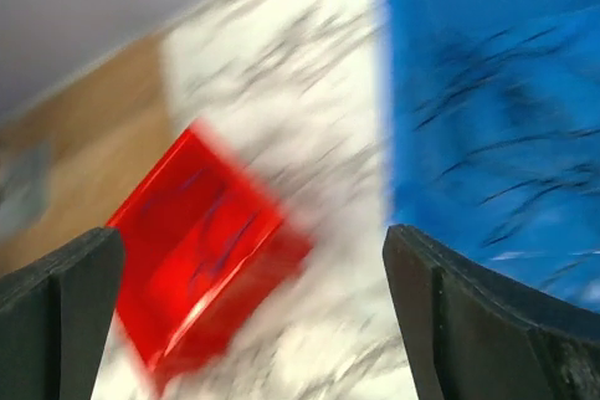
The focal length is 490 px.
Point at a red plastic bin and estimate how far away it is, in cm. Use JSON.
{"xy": [210, 242], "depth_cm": 42.4}
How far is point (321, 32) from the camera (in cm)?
44.4
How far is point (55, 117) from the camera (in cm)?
58.1
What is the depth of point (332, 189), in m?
0.389
